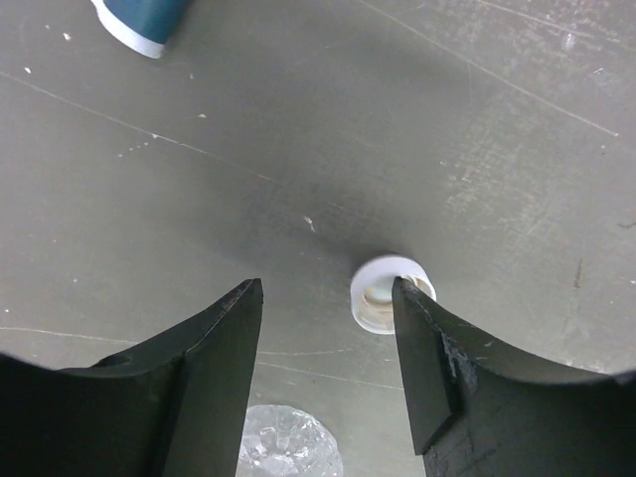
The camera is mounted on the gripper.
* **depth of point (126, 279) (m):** 0.170
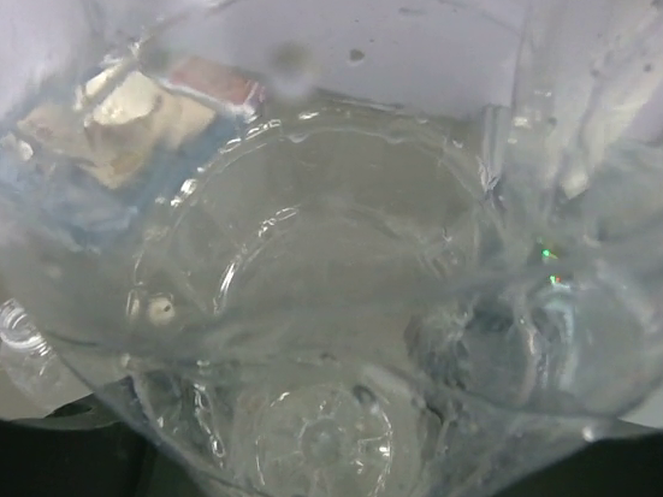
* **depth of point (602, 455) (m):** 0.031
